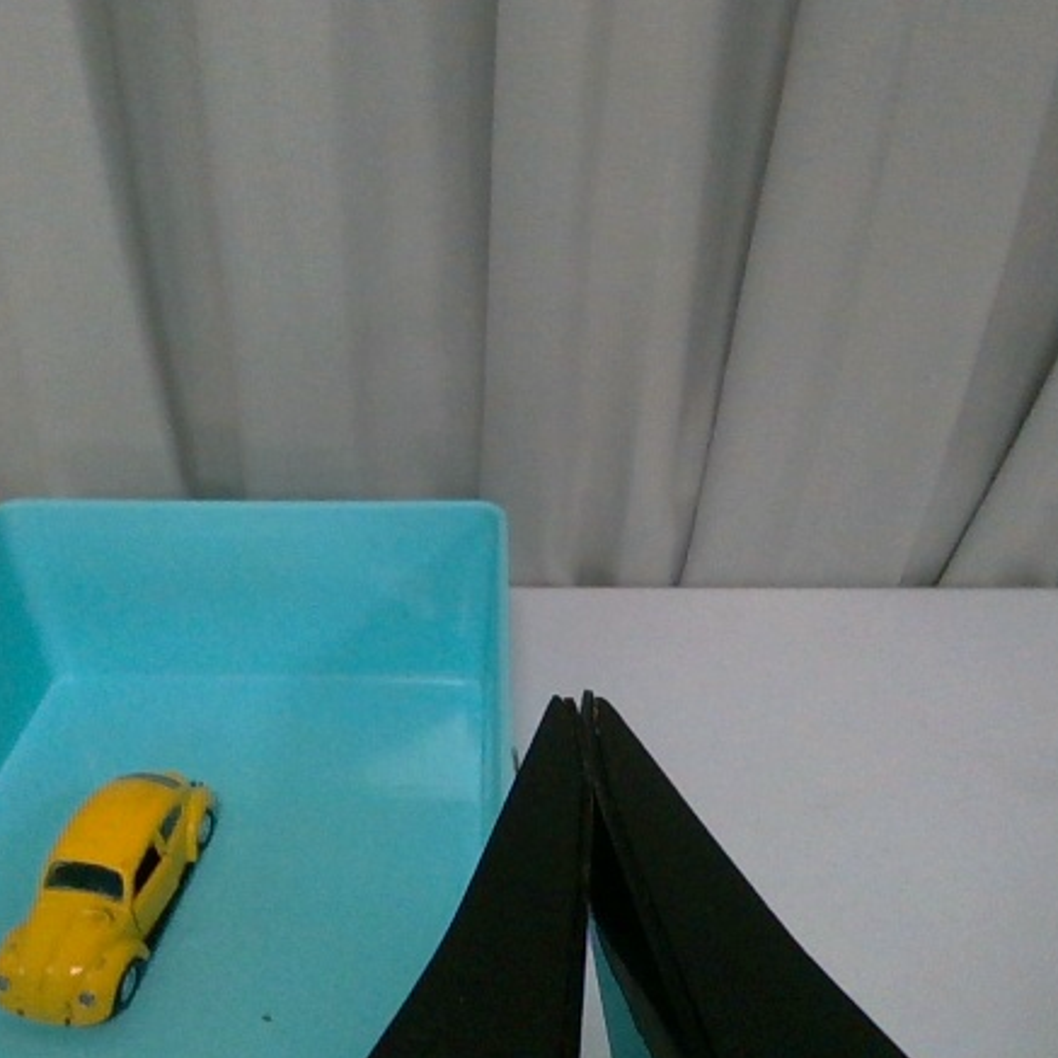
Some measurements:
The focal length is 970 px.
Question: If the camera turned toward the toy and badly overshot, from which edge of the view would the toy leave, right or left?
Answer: right

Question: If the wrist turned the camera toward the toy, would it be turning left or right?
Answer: left

